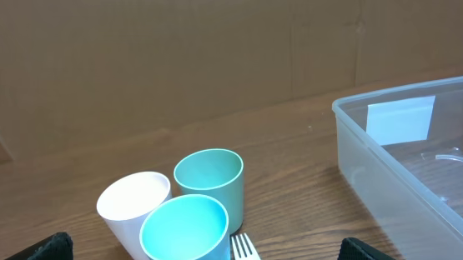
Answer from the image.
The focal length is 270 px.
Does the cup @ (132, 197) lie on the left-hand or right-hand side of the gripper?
To center on the cup @ (132, 197), the arm must translate left.
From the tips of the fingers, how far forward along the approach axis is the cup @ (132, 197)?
To be level with the cup @ (132, 197), the gripper must still advance 17.7 cm.
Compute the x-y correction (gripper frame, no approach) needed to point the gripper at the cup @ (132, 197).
The alignment correction needed for the cup @ (132, 197) in the gripper's frame is 8.4 cm to the left and 10.7 cm down.
